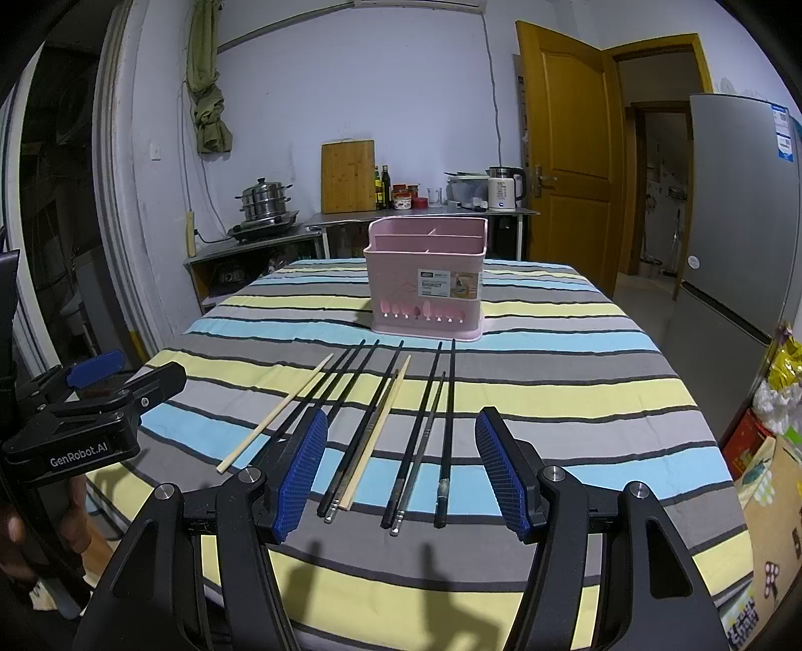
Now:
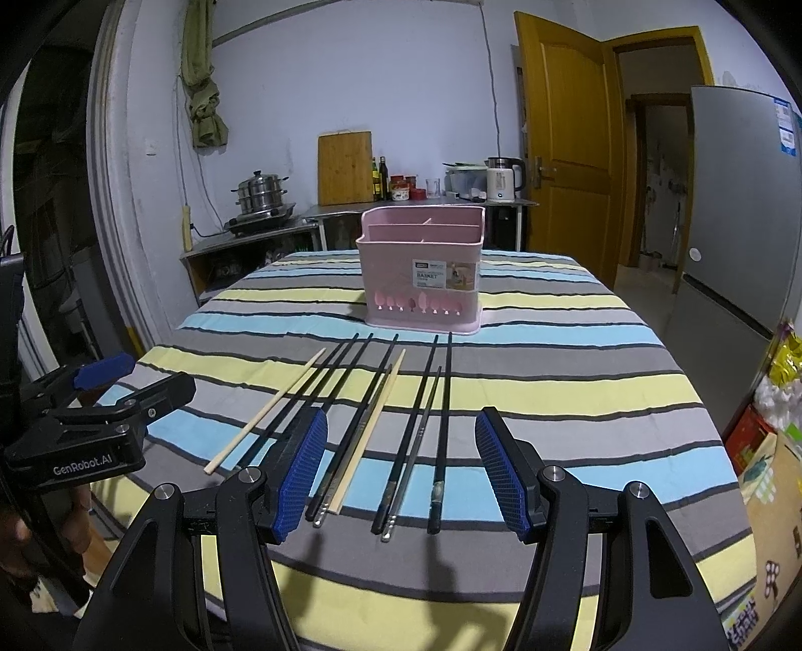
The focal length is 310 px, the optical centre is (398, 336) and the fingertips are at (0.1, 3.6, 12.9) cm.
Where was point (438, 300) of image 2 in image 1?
[442, 308]
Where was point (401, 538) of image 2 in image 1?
[409, 532]
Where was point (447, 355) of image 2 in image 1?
[451, 360]
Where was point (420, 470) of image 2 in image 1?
[427, 469]
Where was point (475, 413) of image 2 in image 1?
[475, 415]
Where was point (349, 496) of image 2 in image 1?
[359, 493]
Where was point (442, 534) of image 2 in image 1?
[448, 528]
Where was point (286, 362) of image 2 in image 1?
[296, 366]
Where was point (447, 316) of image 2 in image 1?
[450, 323]
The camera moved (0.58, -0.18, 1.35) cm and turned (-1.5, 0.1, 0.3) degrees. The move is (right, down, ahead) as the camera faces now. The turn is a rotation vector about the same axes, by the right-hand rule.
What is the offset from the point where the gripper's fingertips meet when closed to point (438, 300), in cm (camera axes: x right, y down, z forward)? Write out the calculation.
Match in image 1: (442, 308)
Lens distortion: small
Without the rotation = (442, 308) rotated by (1.5, -0.1, -0.3) degrees = (441, 300)
Disparity in x = 441 - 438 = 3 px, too small to triangulate
Depth by eye ~ 35.6 cm
Right of the camera = (x - centre x) * depth / focal length = (438 - 398) * 35.6 / 310 = 4.6 cm
Down from the camera = (y - centre y) * depth / focal length = (300 - 336) * 35.6 / 310 = -4.1 cm
Offset = (right, down, depth) - fingertips = (4.6, -4.1, 35.6) - (0.1, 3.6, 12.9) = (4.5, -7.7, 22.7) cm
Between the fingers? no
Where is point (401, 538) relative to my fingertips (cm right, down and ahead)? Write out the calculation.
Match in image 1: (409, 532)
Lens distortion: too large to triangulate
Depth by eye ~ 16.3 cm
Right of the camera ~ 0.2 cm
Down from the camera ~ 12.6 cm
Offset = (right, down, depth) - fingertips = (0.2, 12.6, 16.3) - (0.1, 3.6, 12.9) = (0.1, 9.0, 3.4) cm
Between the fingers? no
